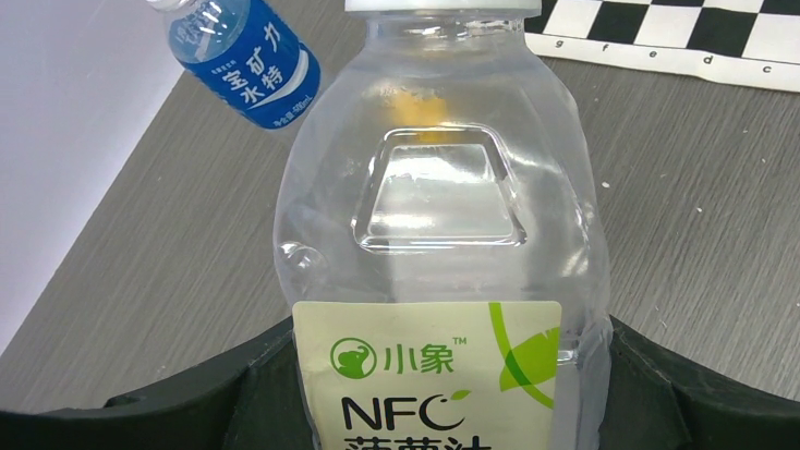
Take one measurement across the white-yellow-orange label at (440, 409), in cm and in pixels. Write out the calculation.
True size ≈ 4.9 cm
Edge pixels: (310, 409), (552, 409)
Size in pixels = 552 − 310 = 242 px
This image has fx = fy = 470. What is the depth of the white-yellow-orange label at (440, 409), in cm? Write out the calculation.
Depth = focal length × true size ÷ size in pixels = 470 × 4.9 ÷ 242 = 9.5 cm
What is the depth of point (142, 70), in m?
0.534
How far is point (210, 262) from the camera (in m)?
0.442
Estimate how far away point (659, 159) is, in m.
0.319
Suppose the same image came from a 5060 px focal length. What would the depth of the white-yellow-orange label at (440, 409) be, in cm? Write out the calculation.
Depth = focal length × true size ÷ size in pixels = 5060 × 4.9 ÷ 242 = 102.5 cm
